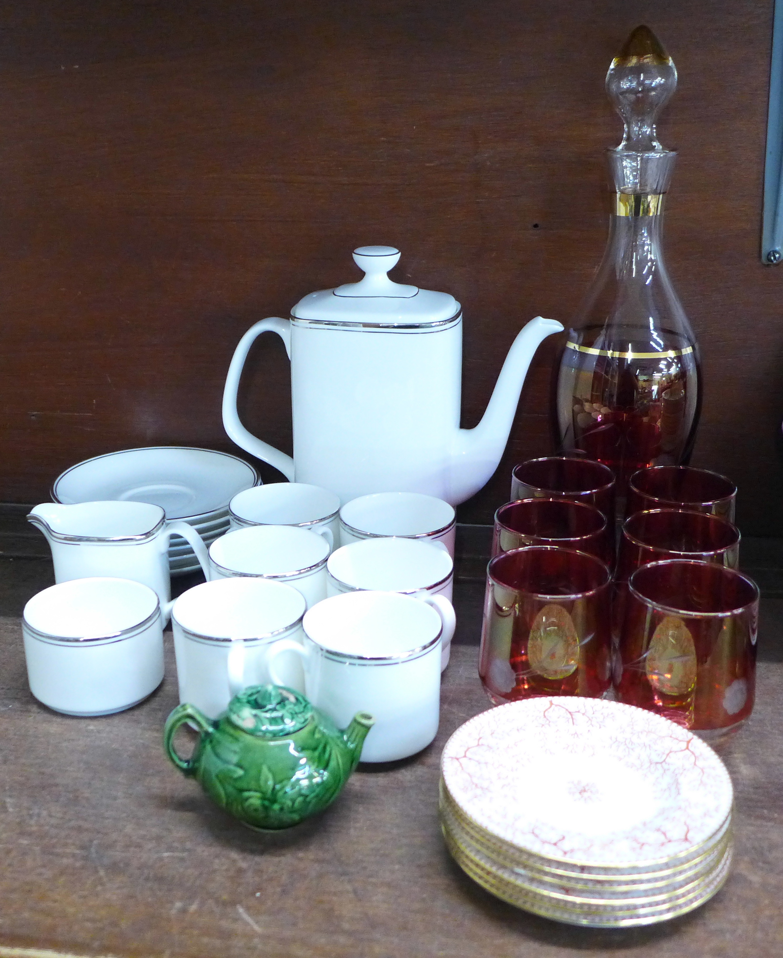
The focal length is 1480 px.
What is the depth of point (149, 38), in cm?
90.9
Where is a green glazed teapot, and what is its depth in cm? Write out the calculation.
Position in the image: (268, 756)
Endpoints: (163, 746), (357, 762)
Size in the image = sqrt((357 - 163)^2 + (762 - 746)^2) = 195 px
Actual size: about 9.0 cm
Distance from the camera = focal length * actual size / size in the image = 1480 * 9.0 / 195 = 68.3 cm
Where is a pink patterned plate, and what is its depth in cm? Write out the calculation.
Position in the image: (588, 783)
Endpoints: (441, 760), (731, 803)
Size in the image = sqrt((731 - 441)^2 + (803 - 760)^2) = 293 px
Actual size: about 13.8 cm
Distance from the camera = focal length * actual size / size in the image = 1480 * 13.8 / 293 = 69.7 cm
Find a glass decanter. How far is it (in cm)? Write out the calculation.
Position in the image: (633, 298)
Endpoints: (618, 505), (645, 30)
Size in the image = sqrt((645 - 618)^2 + (505 - 30)^2) = 476 px
Actual size: about 28.3 cm
Distance from the camera = focal length * actual size / size in the image = 1480 * 28.3 / 476 = 88.0 cm
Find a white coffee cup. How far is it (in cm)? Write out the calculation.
Position in the image: (375, 666)
Endpoints: (327, 599), (428, 742)
Size in the image = sqrt((428 - 327)^2 + (742 - 599)^2) = 175 px
Actual size: about 8.8 cm
Distance from the camera = focal length * actual size / size in the image = 1480 * 8.8 / 175 = 74.4 cm
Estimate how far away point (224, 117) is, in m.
0.92
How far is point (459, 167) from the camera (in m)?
0.91
